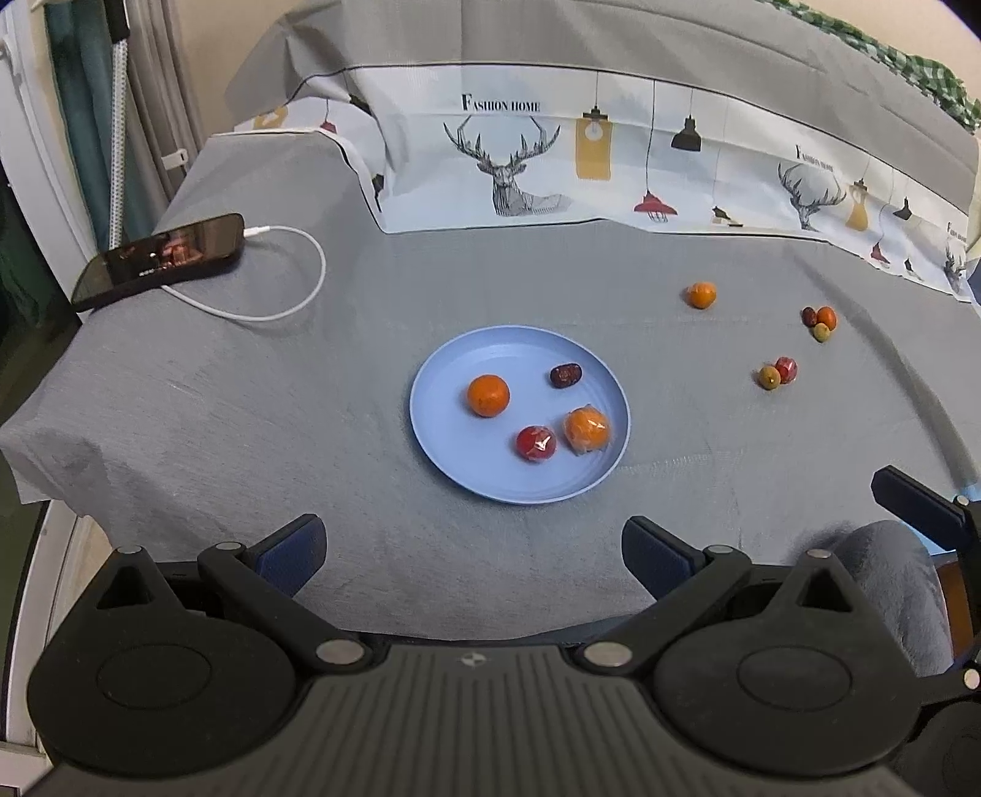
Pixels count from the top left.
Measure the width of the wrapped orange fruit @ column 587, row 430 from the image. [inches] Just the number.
1.6

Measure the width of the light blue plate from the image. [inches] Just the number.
7.9

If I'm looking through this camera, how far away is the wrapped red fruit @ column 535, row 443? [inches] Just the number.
14.9

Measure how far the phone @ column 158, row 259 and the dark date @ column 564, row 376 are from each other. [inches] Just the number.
15.1

